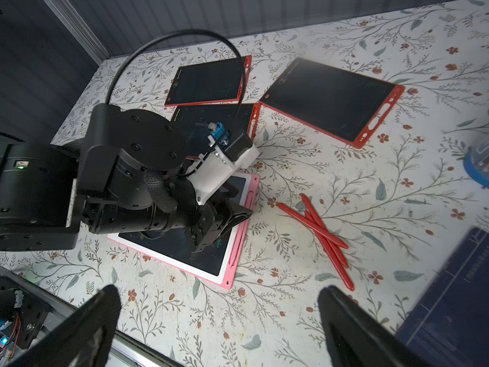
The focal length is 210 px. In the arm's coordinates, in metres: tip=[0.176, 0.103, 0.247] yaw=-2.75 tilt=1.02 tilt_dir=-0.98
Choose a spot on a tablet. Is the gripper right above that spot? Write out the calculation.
Tablet: at (338, 101)
Going straight down, the gripper lands at: (275, 305)
Offset right in the picture ≈ 0.159 m
Offset up in the picture ≈ 0.317 m
Picture right, in the arm's axes = (cos(yaw), sin(yaw)) = (cos(-2.75), sin(-2.75)) = (-0.924, -0.382)
Picture up, in the arm's axes = (-sin(yaw), cos(yaw)) = (0.382, -0.924)
Move = offset right · picture right + offset up · picture up = 0.159 · (-0.924, -0.382) + 0.317 · (0.382, -0.924) = (-0.026, -0.354) m
Target = tip + move = (0.176, 0.103) + (-0.026, -0.354) = (0.150, -0.251) m
Length of the move = √((-0.026)² + (-0.354)²) = 0.355 m
Lined up (within 0.02 m)? 0.355 ≥ 0.02, so no
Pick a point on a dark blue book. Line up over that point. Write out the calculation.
Dark blue book: at (462, 326)
Going straight down, the gripper lands at: (275, 305)
Offset right in the picture ≈ 0.195 m
Offset up in the picture ≈ -0.018 m
Picture right, in the arm's axes = (cos(yaw), sin(yaw)) = (cos(-2.75), sin(-2.75)) = (-0.924, -0.382)
Picture up, in the arm's axes = (-sin(yaw), cos(yaw)) = (0.382, -0.924)
Move = offset right · picture right + offset up · picture up = 0.195 · (-0.924, -0.382) + (-0.018) · (0.382, -0.924) = (-0.187, -0.058) m
Target = tip + move = (0.176, 0.103) + (-0.187, -0.058) = (-0.011, 0.045) m
Length of the move = √((-0.187)² + (-0.058)²) = 0.196 m
Lined up already (within 0.02 m)? 0.196 ≥ 0.02, so no
